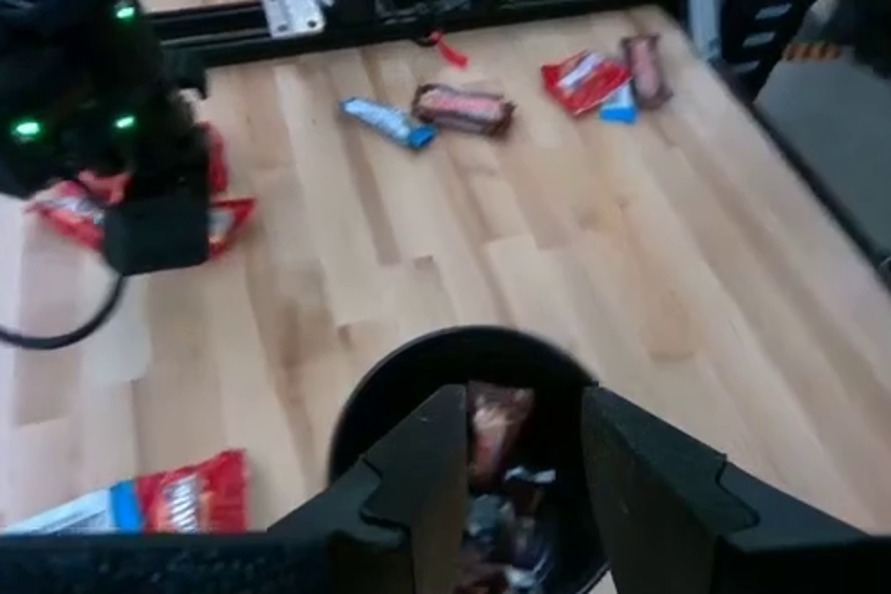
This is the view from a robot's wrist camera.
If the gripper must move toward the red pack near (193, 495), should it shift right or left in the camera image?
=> left
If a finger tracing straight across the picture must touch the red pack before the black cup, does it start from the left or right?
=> left
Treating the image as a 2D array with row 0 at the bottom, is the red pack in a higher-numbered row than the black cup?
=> no
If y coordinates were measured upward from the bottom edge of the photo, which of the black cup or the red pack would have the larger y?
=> the black cup
